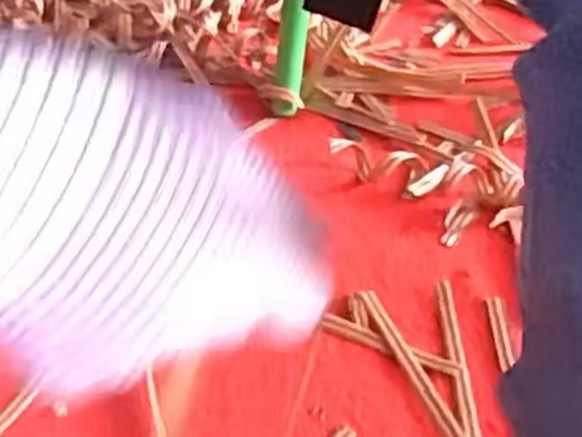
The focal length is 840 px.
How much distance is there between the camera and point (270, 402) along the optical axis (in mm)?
571

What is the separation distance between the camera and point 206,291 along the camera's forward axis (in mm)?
234

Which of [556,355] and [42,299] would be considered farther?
[556,355]

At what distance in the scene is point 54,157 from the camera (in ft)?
0.77

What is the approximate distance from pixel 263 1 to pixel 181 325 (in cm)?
72.9

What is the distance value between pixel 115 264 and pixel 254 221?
0.134 ft

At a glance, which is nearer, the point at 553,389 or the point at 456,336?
the point at 553,389

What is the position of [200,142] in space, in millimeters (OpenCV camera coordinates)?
(-27, -23, 245)

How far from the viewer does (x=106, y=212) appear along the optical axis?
0.778 ft

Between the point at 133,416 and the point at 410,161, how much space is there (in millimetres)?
319

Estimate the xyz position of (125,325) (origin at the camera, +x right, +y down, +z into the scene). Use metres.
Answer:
(-0.045, 0.029, 0.230)

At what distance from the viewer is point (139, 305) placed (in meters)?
0.23

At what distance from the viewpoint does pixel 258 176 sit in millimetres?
248

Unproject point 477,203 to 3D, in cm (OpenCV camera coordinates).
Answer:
(15.7, -1.2, 69.9)

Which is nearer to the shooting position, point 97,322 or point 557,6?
point 557,6

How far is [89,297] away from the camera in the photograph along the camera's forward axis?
9.07 inches

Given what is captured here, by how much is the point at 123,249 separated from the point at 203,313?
0.095 ft

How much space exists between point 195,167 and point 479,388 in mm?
390

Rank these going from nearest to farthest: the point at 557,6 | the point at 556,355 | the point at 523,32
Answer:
the point at 557,6 < the point at 556,355 < the point at 523,32

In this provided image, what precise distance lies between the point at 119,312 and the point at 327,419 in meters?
0.36

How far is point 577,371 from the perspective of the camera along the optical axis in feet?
0.83

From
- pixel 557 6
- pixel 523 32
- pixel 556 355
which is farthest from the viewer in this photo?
pixel 523 32

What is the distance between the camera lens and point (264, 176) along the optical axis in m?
0.25
